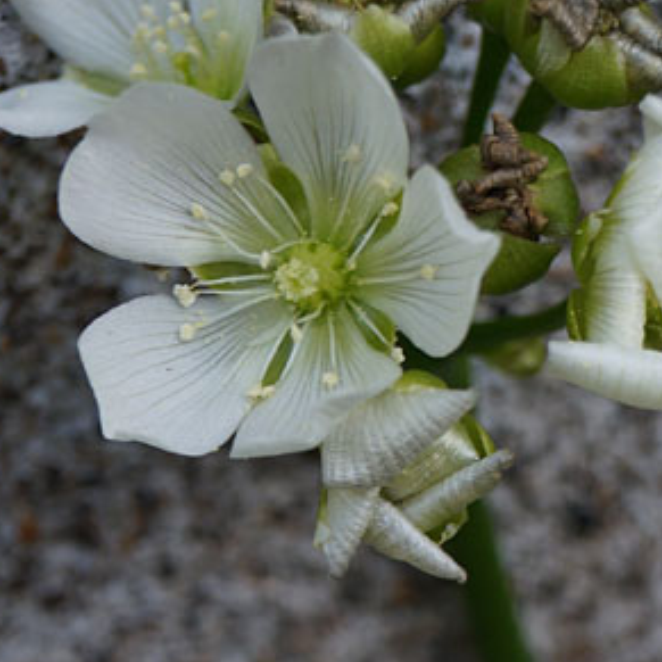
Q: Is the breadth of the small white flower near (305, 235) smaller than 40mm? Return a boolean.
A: True
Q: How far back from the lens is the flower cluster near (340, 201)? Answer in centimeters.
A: Depth: 10.3cm.
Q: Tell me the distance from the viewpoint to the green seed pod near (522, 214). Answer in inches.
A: It's about 3.8in away.
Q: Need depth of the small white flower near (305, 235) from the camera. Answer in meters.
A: It's roughly 0.106m from the lens.
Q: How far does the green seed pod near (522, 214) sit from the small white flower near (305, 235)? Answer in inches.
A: That's roughly 0.6in.
